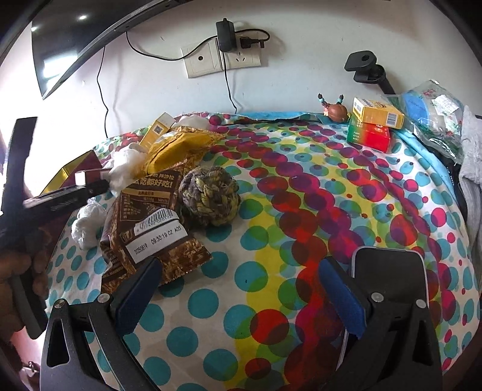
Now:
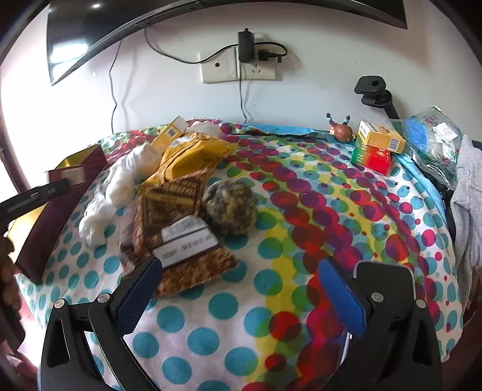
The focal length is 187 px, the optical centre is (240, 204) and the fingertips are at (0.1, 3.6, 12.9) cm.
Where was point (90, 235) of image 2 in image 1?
[82, 237]
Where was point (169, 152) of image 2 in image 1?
[153, 148]
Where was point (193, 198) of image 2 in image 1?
[170, 190]
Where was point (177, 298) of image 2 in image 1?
[159, 296]
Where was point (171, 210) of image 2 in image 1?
[147, 204]
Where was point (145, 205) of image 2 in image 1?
[122, 201]
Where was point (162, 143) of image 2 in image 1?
[149, 141]
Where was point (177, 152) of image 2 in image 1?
[160, 147]
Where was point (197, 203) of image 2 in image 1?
[173, 195]
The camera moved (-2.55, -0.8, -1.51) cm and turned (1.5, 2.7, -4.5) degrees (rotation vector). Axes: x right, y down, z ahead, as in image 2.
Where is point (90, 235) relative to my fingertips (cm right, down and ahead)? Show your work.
In image 1: (82, 237)
Lens distortion: too large to triangulate
Depth by eye ≈ 16.8 cm
Right of the camera ≈ -18.1 cm
Down from the camera ≈ 3.7 cm
From the fingertips = (right, down, depth) - fingertips = (-18.1, 3.7, 16.8) - (0.1, 3.6, 12.9) = (-18.2, 0.1, 3.9) cm
Between the fingers? no
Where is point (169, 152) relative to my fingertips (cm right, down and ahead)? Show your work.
In image 1: (153, 148)
Lens distortion: too large to triangulate
Depth by eye ≈ 24.1 cm
Right of the camera ≈ -10.0 cm
Down from the camera ≈ -7.3 cm
From the fingertips = (right, down, depth) - fingertips = (-10.0, -7.3, 24.1) - (0.1, 3.6, 12.9) = (-10.1, -10.9, 11.2) cm
Between the fingers? no
